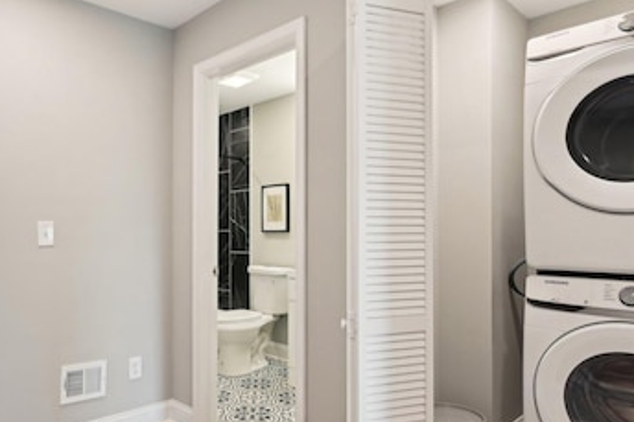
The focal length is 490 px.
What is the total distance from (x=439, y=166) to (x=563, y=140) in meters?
0.84

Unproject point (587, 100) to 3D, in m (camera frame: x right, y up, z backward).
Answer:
(0.98, 0.41, -2.08)

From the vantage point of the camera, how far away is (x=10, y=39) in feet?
7.21

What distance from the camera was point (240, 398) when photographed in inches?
131

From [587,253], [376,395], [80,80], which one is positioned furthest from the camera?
[80,80]

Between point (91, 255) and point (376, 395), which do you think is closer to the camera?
point (376, 395)

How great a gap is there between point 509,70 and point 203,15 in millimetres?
1725

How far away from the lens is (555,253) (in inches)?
82.9

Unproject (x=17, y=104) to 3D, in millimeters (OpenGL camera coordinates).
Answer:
(-1484, 532, -2211)

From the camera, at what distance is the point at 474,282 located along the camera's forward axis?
2761 millimetres

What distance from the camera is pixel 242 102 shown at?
4586 millimetres

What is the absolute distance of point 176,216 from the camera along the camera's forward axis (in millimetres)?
2900

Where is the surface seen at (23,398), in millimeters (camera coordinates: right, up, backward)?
(-1465, -939, -2178)

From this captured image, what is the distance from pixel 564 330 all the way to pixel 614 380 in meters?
0.22

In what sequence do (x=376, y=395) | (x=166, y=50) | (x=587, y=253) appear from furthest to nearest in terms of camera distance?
1. (x=166, y=50)
2. (x=587, y=253)
3. (x=376, y=395)

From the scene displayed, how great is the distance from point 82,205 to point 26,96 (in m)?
0.61

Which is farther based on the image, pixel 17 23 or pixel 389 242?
pixel 17 23

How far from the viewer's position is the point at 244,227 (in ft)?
15.5

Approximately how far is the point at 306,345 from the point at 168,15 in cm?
201

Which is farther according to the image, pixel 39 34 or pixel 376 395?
pixel 39 34

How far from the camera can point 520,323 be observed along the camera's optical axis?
9.84 feet

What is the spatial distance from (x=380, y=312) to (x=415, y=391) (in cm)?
33

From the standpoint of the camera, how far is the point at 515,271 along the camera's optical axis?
292cm
